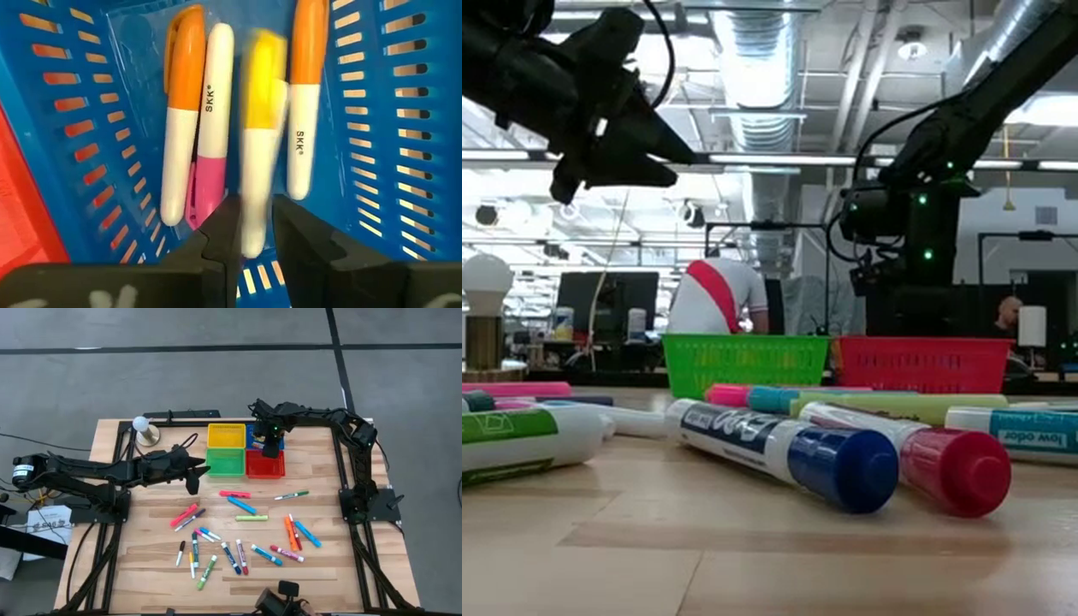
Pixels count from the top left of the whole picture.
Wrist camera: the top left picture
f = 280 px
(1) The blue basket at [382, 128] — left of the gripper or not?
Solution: No.
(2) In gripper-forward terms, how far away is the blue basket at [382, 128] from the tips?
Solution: 0.6 centimetres.
